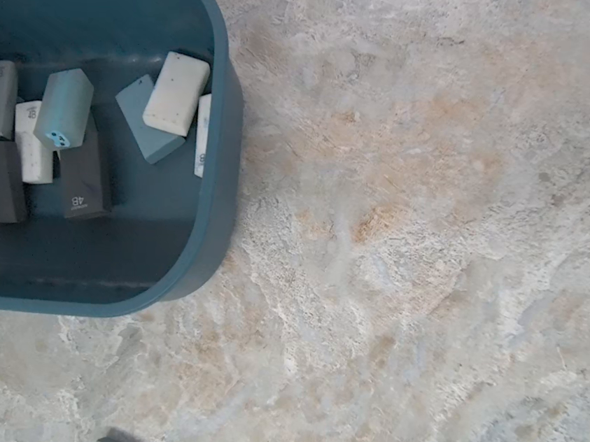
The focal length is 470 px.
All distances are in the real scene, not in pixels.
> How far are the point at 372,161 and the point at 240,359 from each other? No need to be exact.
Around 127mm.
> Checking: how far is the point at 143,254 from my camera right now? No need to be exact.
Somewhere near 283mm.
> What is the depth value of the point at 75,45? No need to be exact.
Somewhere near 309mm.
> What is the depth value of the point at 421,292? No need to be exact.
Somewhere near 247mm.
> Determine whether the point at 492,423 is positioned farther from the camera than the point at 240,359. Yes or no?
No
